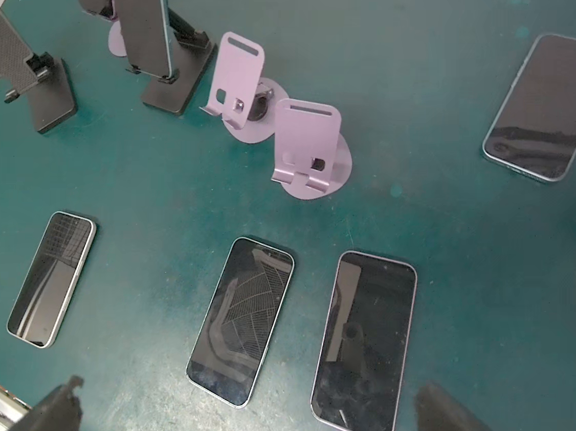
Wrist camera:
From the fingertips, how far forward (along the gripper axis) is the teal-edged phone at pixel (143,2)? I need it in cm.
36.7cm along the approach axis.
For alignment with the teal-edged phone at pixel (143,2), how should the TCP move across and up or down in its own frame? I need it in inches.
You'd move 4.2in to the left and 4.2in up.
